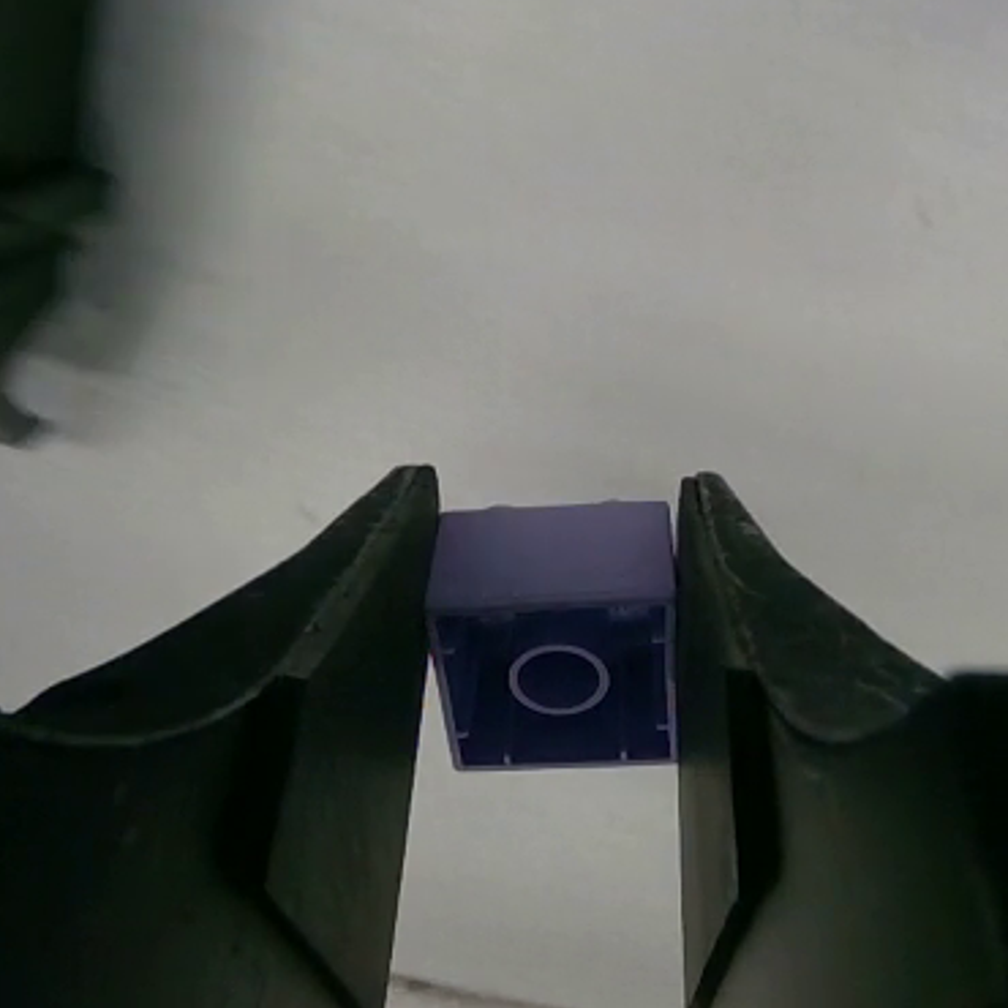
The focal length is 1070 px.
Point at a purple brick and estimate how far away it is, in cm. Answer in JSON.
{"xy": [548, 603], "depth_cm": 13.1}
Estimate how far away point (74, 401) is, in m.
0.26
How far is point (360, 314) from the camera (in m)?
0.25
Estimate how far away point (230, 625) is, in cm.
9.1
